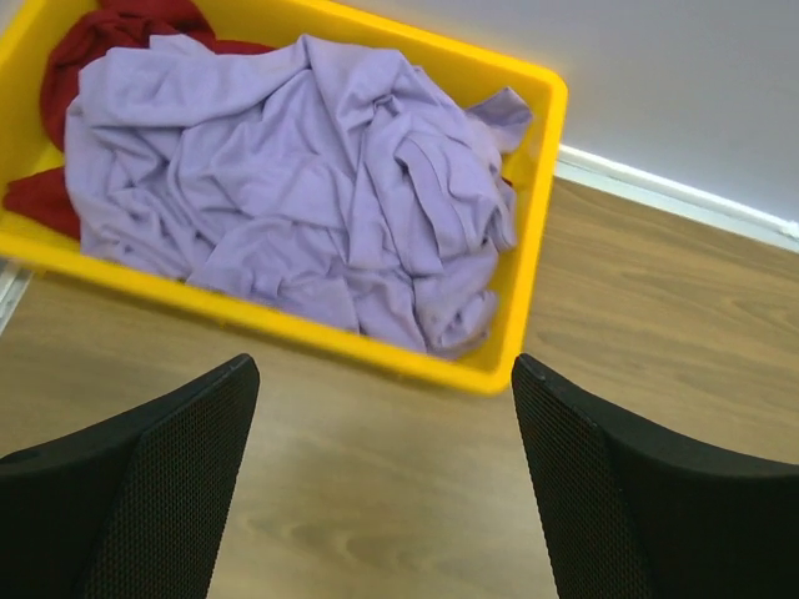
Moving straight along its axis, the tool tip reaches the level of the purple cloth at (x=306, y=180) after 189mm.
Projected onto the approach axis, the distance from the fingertips to the yellow bin at (x=470, y=74) comes to 290mm.
To line the gripper up with the yellow bin at (x=470, y=74), it needs to move 58mm to the right.
Relative to the end effector, the purple cloth at (x=306, y=180) falls on the left.
